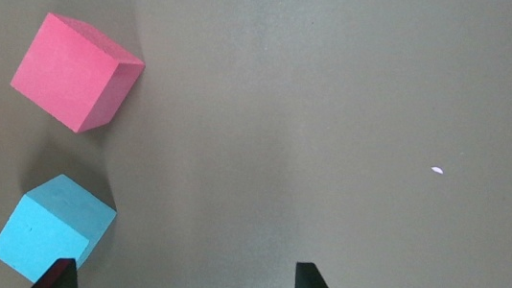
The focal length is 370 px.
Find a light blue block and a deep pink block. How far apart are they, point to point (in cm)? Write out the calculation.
Light blue block: pixel (58, 222), depth ~ 27.7 cm
Deep pink block: pixel (76, 73), depth ~ 25.4 cm
Offset across the image ~ 10.9 cm
Depth offset = 27.7 - 25.4 = 2.3 cm
Distance = sqrt(offset across the image**2 + depth offset**2) = sqrt(10.9**2 + 2.3**2) = 11.1 cm
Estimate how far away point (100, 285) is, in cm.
34.7
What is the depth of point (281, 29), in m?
0.29
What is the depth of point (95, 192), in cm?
33.2
